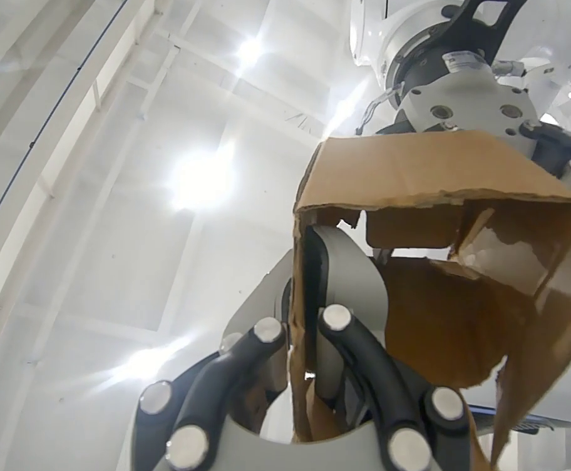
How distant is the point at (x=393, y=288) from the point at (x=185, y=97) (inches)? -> roughly 191.1 inches
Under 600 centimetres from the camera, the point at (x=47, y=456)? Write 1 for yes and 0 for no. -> 1
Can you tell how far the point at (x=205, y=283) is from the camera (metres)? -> roughly 4.234 metres
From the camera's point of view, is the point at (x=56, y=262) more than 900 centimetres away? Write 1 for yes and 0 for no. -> 0
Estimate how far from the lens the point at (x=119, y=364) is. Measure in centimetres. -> roughly 404.0 centimetres
